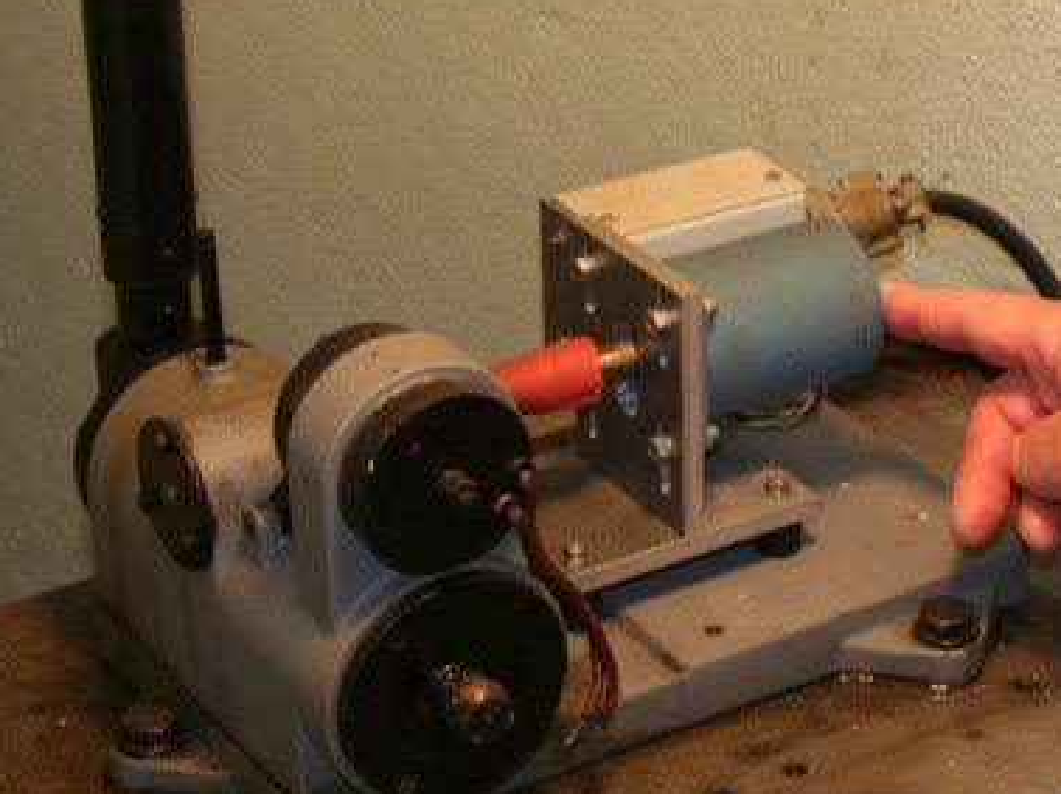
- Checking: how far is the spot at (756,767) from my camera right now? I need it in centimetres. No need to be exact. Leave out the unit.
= 154
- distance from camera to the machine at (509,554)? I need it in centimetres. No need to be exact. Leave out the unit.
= 148
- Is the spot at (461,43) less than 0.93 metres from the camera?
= nope
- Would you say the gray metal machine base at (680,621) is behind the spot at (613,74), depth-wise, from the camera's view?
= nope
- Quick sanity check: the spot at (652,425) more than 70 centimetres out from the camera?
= yep
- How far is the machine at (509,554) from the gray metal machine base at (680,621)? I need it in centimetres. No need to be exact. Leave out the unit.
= 12
